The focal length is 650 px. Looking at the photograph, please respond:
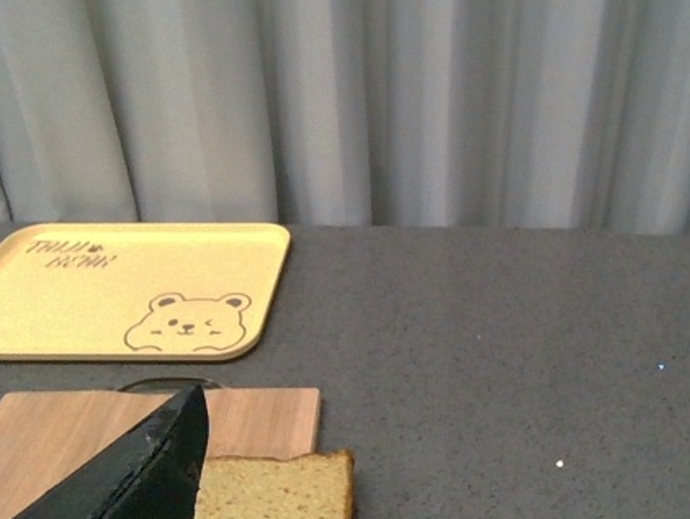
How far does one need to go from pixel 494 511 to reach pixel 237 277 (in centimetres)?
35.9

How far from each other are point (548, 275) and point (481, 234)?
0.106m

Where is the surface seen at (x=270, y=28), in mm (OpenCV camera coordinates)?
(-76, -239, 682)

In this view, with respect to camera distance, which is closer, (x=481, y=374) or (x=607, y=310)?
(x=481, y=374)

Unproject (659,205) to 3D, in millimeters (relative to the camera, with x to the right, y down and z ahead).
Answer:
(358, -61, 710)

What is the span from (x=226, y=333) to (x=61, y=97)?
315 millimetres

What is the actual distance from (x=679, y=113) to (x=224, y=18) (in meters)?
0.476

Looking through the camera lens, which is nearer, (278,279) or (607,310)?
(607,310)

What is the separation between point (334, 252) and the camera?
71.2 cm

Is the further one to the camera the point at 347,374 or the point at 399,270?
the point at 399,270

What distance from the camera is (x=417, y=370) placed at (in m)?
0.530

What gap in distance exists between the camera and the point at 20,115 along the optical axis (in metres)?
0.720

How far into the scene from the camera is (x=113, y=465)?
0.082 m

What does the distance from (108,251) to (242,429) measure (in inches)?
13.52

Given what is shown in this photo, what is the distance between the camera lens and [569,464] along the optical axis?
43.5 cm

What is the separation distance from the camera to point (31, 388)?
1.789 ft

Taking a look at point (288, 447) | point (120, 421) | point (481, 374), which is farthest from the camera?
point (481, 374)

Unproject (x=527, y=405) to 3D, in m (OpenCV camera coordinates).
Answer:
(0.139, 0.111, 0.487)

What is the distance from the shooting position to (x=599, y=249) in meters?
0.684

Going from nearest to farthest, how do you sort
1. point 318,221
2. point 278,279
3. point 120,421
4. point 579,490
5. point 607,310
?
1. point 579,490
2. point 120,421
3. point 607,310
4. point 278,279
5. point 318,221

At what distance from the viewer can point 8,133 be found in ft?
2.451

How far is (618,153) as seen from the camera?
0.717 meters

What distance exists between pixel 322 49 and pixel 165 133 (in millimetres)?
197
